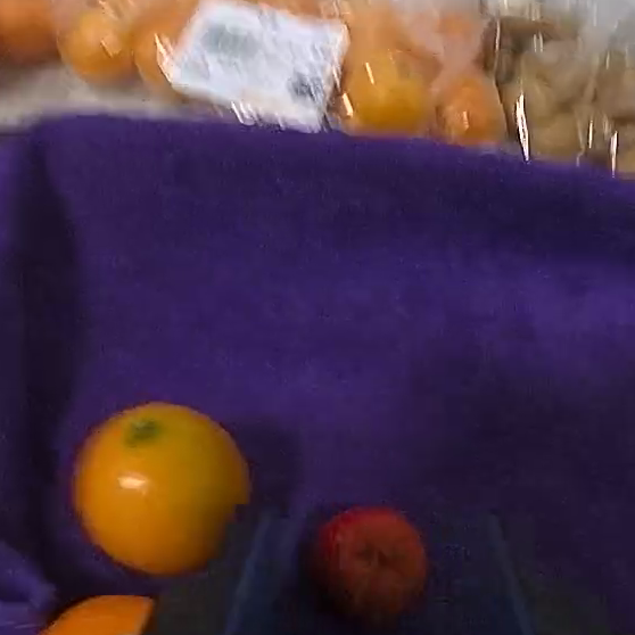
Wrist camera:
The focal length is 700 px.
the small red fruit at <368, 563>, width
[millimeters] Roughly is fine. Return JSON.
Answer: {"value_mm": 22}
I need the actual distance from the orange at <161, 486> to the purple towel at <447, 332>, not the on-screen one. [millimeters] Roughly is fine. Return JSON.
Answer: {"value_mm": 97}
